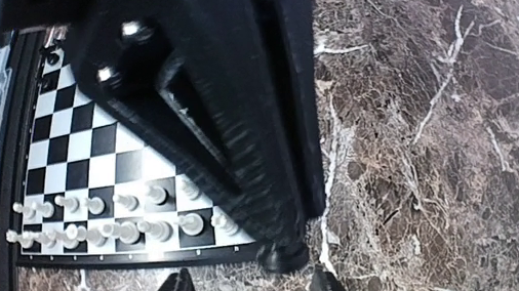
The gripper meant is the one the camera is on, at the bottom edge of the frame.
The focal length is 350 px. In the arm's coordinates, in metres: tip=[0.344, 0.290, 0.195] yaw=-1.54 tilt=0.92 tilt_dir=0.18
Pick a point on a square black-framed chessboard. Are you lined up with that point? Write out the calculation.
Square black-framed chessboard: at (82, 155)
Going straight down, the gripper lands at: (297, 277)
Offset right in the image ≈ -0.209 m
Offset up in the image ≈ 0.108 m
Image right, in the arm's axes = (cos(yaw), sin(yaw)) = (cos(-1.54), sin(-1.54)) = (0.031, -1.000)
Image up, in the arm's axes = (-sin(yaw), cos(yaw)) = (1.000, 0.031)
Move = offset right × image right + offset up × image up = -0.209 × (0.031, -1.000) + 0.108 × (1.000, 0.031) = (0.102, 0.212) m
New position = tip + move = (0.344, 0.290) + (0.102, 0.212) = (0.446, 0.502) m
Distance to move = √(0.102² + 0.212²) = 0.235 m
Lined up (within 0.02 m)? 0.235 ≥ 0.02, so no
